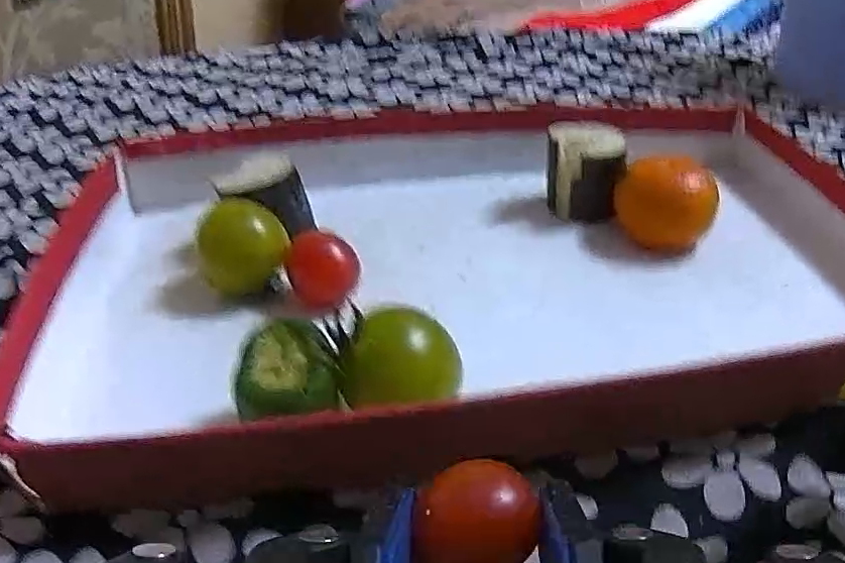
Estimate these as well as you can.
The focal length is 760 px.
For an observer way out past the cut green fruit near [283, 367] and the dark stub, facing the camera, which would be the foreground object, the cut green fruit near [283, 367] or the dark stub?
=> The dark stub.
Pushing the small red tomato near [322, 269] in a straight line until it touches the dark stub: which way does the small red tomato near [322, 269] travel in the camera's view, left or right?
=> Right.
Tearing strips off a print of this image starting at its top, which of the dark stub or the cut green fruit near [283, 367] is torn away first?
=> The dark stub.
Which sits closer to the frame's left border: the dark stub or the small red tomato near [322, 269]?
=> The small red tomato.
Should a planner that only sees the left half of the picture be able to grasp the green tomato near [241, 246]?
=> Yes.
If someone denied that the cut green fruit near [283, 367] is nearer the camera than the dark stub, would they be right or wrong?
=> Wrong.
